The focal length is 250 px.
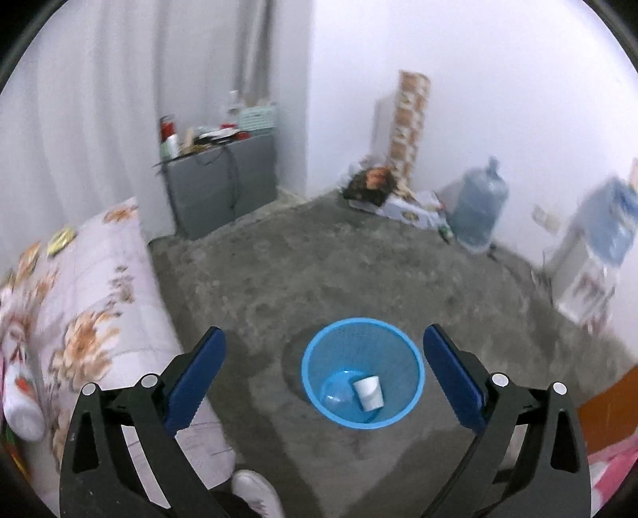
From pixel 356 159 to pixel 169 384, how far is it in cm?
156.0

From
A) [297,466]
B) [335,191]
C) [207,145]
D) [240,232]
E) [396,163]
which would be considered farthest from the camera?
[335,191]

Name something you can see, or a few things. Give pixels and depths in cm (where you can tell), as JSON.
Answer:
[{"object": "white paper cup", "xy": [368, 392], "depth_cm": 49.8}, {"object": "white shoe", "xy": [257, 492]}, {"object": "grey cabinet", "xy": [223, 187], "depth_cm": 98.2}, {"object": "large pale-blue water jug", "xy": [481, 207]}, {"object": "grey concrete floor", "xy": [302, 262], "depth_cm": 94.9}, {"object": "floral white-and-orange cloth", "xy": [99, 279]}]

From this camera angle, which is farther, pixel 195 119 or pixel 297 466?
pixel 195 119

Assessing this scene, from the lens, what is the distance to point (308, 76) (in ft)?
2.839

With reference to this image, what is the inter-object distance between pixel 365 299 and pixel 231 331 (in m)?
0.462

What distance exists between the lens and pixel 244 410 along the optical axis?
52.2 cm

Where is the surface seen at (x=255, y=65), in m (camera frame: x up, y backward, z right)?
(1.041, -0.939, -0.374)

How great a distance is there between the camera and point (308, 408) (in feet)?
1.790

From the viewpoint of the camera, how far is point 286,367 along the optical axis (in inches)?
24.81

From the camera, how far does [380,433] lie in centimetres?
49.8

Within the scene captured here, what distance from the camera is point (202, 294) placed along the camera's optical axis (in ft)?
2.588

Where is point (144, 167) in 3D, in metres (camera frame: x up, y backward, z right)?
(0.394, -0.750, -0.757)

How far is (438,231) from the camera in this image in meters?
1.177

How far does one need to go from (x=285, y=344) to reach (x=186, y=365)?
64.8 cm

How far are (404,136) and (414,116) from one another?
0.126m

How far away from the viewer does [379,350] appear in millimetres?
526

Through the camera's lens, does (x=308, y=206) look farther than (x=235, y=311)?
Yes
